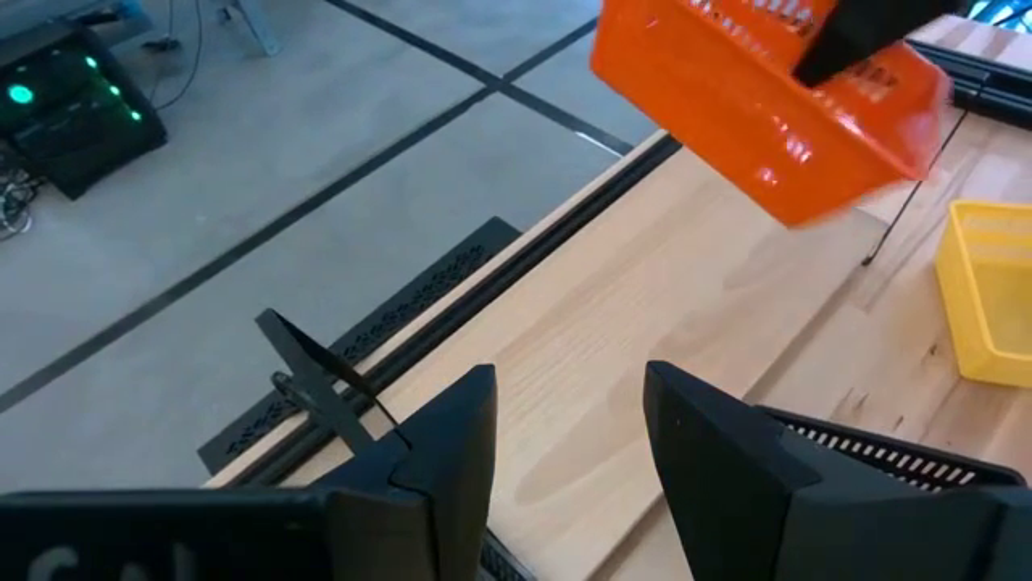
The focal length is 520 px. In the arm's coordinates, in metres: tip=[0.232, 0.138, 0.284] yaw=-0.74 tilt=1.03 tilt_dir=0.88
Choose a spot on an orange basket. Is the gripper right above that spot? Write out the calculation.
Orange basket: pixel (697, 57)
Spot straight below the gripper: below the picture
Gap right in the picture ≈ 0.065 m
Gap up in the picture ≈ 0.172 m
Picture right, in the arm's axes = (cos(yaw), sin(yaw)) = (cos(-0.74), sin(-0.74)) = (0.738, -0.674)
Picture up, in the arm's axes = (-sin(yaw), cos(yaw)) = (0.674, 0.738)
Move = gap right · picture right + gap up · picture up = 0.065 · (0.738, -0.674) + 0.172 · (0.674, 0.738) = (0.164, 0.083) m
New position = tip + move = (0.232, 0.138) + (0.164, 0.083) = (0.396, 0.221) m
Length of the move = √(0.164² + 0.083²) = 0.184 m
Lined up (within 0.02 m)? 0.184 ≥ 0.02, so no
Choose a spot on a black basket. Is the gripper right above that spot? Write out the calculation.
Black basket: pixel (937, 470)
Spot straight below the gripper: below the picture
Gap right in the picture ≈ 0.239 m
Gap up in the picture ≈ 0.069 m
Picture right, in the arm's axes = (cos(yaw), sin(yaw)) = (cos(-0.74), sin(-0.74)) = (0.738, -0.674)
Picture up, in the arm's axes = (-sin(yaw), cos(yaw)) = (0.674, 0.738)
Move = gap right · picture right + gap up · picture up = 0.239 · (0.738, -0.674) + 0.069 · (0.674, 0.738) = (0.223, -0.110) m
New position = tip + move = (0.232, 0.138) + (0.223, -0.110) = (0.455, 0.028) m
Length of the move = √(0.223² + (-0.110)²) = 0.249 m
Lined up (within 0.02 m)? 0.249 ≥ 0.02, so no
